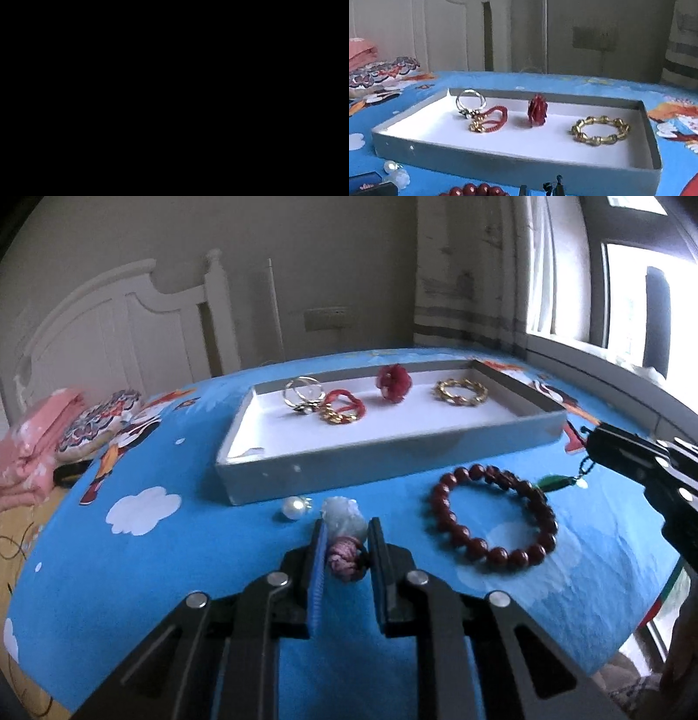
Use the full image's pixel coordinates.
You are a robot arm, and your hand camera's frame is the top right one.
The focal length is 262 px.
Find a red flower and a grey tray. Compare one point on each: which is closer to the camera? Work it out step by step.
Red flower: pixel (536, 109), depth ≈ 31.3 cm
Grey tray: pixel (518, 166), depth ≈ 20.8 cm
Depths: 20.8 < 31.3
Closer: grey tray
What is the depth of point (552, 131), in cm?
31.5
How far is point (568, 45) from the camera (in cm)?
101.5
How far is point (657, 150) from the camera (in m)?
0.216
